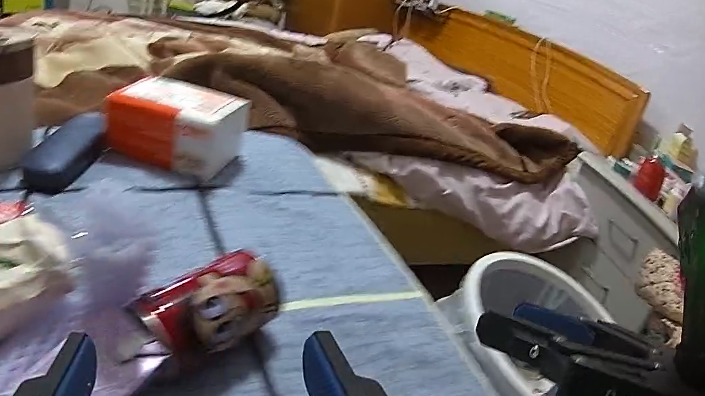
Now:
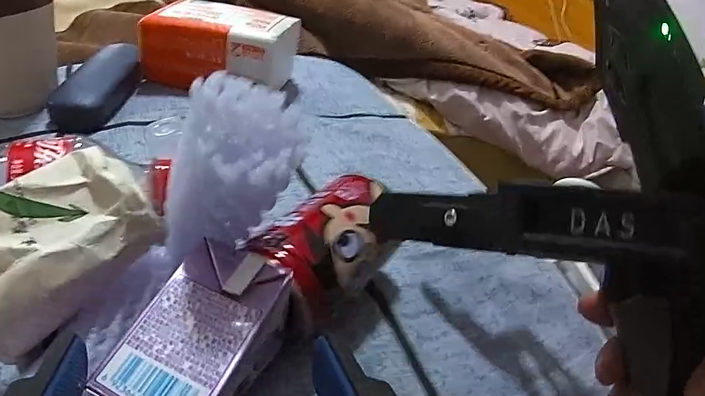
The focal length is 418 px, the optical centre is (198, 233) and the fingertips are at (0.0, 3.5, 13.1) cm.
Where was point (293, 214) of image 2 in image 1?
[180, 278]
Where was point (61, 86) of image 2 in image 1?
[35, 148]
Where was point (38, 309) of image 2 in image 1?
out of view
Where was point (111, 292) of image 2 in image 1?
[32, 321]
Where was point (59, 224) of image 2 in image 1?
[0, 270]
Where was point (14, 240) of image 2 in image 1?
out of view
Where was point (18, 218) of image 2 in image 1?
out of view
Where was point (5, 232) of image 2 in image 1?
out of view
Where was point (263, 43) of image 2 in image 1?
[206, 126]
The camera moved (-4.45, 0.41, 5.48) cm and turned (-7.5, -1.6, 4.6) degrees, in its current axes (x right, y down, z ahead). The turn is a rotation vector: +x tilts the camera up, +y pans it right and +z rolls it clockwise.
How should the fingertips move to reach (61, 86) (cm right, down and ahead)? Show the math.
Same point in image 1: (35, 148)
Lens distortion: too large to triangulate
Depth ≈ 31.6 cm
Right of the camera ≈ -11.2 cm
Down from the camera ≈ -12.2 cm
From the fingertips = (right, down, depth) − fingertips = (-11.2, -12.2, 31.6) − (0.0, 3.5, 13.1) = (-11.2, -15.7, 18.5) cm
Between the fingers? no
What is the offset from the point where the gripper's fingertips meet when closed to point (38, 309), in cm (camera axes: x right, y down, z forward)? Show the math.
Same point in image 1: out of view, so can't triangulate
Depth ≈ 13.3 cm
Right of the camera ≈ -5.4 cm
Down from the camera ≈ 2.6 cm
From the fingertips = (right, down, depth) − fingertips = (-5.4, 2.6, 13.3) − (0.0, 3.5, 13.1) = (-5.4, -0.9, 0.2) cm
Between the fingers? no
